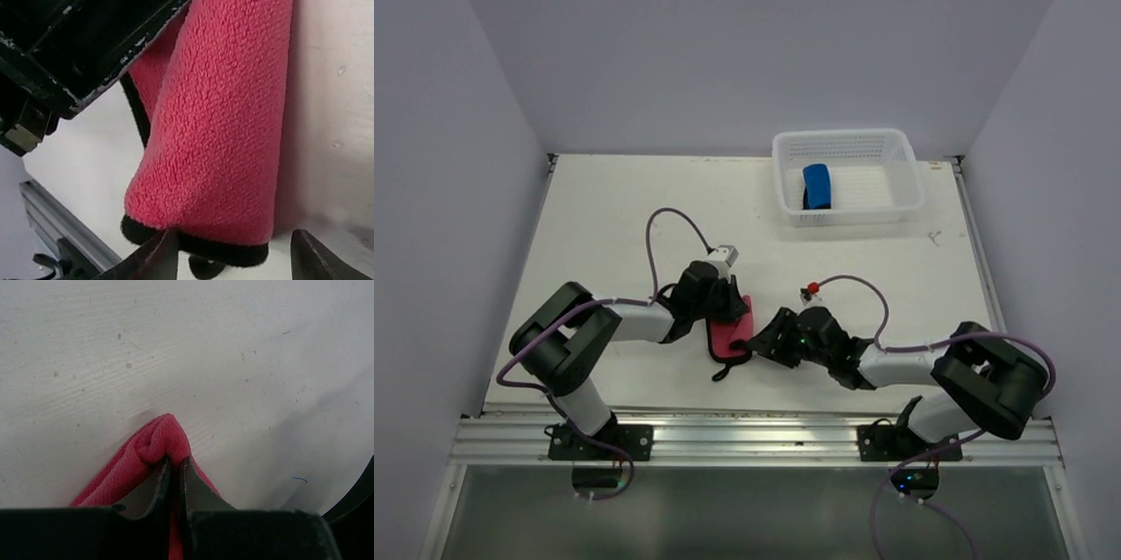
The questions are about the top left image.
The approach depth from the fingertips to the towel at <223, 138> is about 2 cm.
